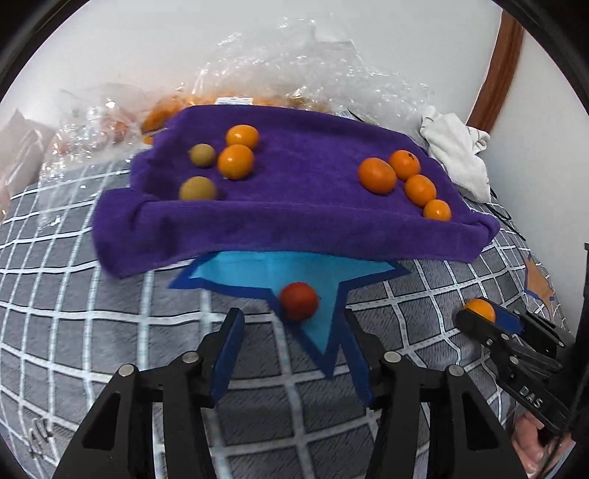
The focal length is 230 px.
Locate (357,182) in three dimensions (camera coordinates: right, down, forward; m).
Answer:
(0.072, -0.079, 0.227)

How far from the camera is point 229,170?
0.181 metres

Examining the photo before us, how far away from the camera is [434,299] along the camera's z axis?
159mm

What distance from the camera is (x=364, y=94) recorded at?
321 millimetres

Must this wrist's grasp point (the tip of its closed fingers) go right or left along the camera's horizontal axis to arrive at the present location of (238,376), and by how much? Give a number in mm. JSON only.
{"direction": "left", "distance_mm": 27}

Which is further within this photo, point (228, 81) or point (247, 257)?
point (228, 81)

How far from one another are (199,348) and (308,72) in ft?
1.376

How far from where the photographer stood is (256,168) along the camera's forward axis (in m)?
0.210

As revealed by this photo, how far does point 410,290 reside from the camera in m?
0.161

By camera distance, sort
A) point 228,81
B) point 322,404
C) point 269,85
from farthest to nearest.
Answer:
point 269,85 > point 228,81 > point 322,404

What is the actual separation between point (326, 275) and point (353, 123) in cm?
24.7

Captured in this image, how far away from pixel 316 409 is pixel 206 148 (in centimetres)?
22.5

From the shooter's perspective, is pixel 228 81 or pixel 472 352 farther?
pixel 228 81

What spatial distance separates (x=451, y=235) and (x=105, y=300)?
282mm

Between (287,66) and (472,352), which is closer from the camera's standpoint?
(472,352)

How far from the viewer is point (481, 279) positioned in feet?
0.598

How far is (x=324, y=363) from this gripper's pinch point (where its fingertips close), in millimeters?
36

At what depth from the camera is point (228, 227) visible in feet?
0.447

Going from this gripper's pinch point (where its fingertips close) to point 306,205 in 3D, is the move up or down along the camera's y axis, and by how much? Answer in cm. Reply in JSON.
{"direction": "up", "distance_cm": 6.7}

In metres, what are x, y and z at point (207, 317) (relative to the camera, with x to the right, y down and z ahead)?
(-0.048, 0.036, 0.122)

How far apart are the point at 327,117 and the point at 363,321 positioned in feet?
0.880

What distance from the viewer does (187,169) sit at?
7.32 inches

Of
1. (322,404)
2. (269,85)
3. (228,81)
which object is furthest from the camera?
(269,85)

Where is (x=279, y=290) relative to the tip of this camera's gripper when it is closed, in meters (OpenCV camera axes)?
(-0.007, -0.012, 0.013)

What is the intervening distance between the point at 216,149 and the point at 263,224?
0.140 m

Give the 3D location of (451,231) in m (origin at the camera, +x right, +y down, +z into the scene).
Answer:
(0.148, -0.022, 0.169)

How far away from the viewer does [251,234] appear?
14.3cm
